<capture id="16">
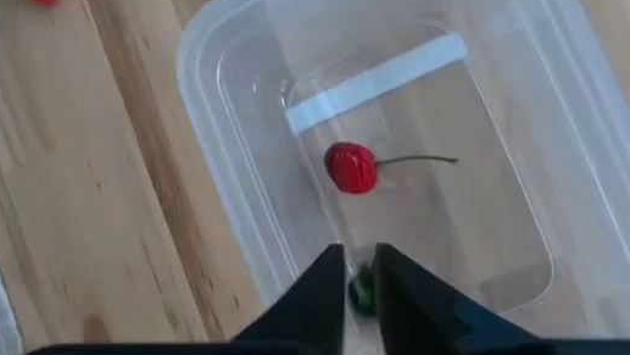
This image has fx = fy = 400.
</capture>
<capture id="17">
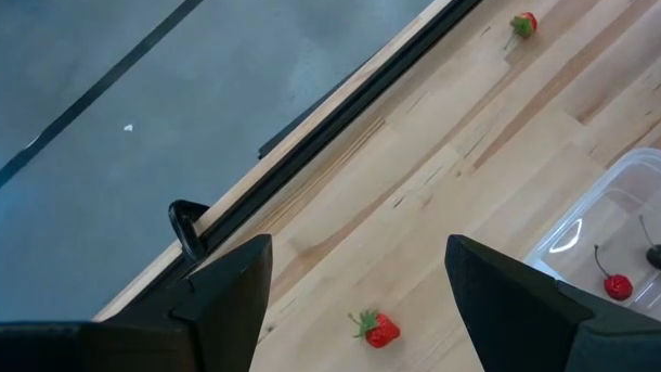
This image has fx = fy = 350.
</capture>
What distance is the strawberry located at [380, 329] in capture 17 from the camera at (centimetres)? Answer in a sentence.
The camera is 34.3cm from the strawberry located at [380, 329] in capture 17.
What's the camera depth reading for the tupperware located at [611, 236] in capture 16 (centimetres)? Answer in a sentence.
It's 15.6cm away.
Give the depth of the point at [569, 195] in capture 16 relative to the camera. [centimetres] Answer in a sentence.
That's 16.0cm.
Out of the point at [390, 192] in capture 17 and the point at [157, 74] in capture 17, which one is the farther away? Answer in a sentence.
The farther one is the point at [157, 74] in capture 17.
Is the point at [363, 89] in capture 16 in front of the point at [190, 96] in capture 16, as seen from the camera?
No.
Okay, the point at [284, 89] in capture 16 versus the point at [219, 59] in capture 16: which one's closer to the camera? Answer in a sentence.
The point at [219, 59] in capture 16 is closer.
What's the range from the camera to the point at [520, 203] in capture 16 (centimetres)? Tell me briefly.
Somewhere near 16.4cm.
